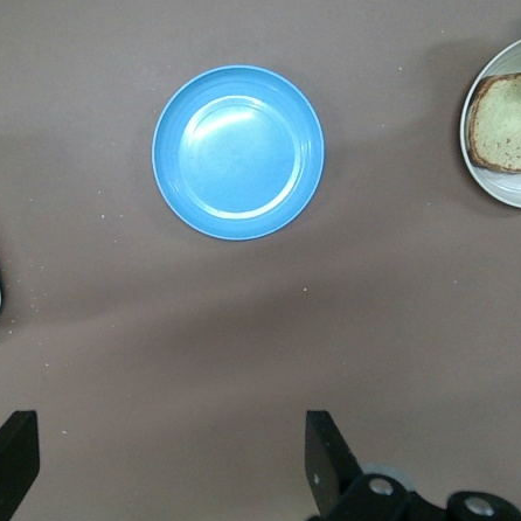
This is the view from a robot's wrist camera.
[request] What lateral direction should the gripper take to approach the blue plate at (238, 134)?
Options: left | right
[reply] right
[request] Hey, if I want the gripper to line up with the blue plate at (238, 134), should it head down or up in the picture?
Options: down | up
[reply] up
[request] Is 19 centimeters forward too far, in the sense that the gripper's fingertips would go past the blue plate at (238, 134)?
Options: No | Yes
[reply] No
